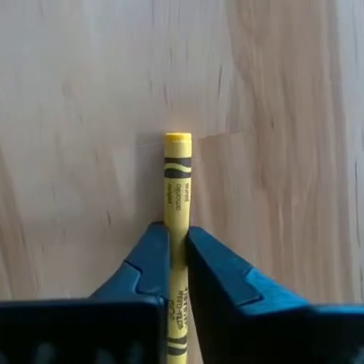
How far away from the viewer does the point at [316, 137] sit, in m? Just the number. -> 0.112
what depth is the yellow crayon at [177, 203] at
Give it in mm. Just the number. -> 103
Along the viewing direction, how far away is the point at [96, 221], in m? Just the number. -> 0.107
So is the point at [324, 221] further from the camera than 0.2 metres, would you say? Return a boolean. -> False
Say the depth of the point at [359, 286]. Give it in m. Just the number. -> 0.123
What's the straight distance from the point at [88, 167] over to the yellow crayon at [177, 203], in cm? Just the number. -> 3.1
